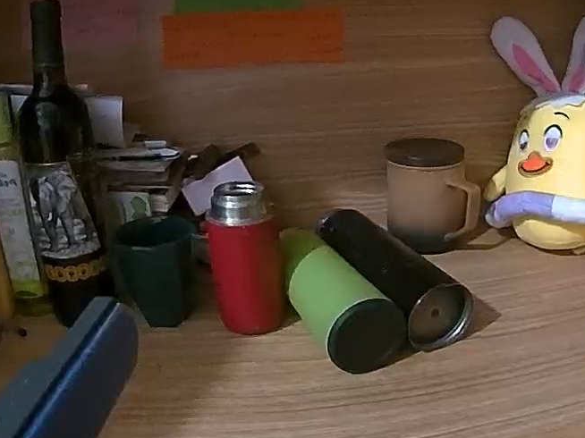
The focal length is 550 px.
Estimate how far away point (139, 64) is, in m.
0.591
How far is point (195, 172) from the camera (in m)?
0.559
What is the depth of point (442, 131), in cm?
68.2
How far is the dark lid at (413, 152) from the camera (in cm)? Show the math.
Actual span: about 8.8 cm
Endpoints: (385, 152), (464, 152)
Span in the image = 464 - 385 = 79 px
Distance = focal length * actual span / span in the image = 550 * 8.8 / 79 = 61.3 cm
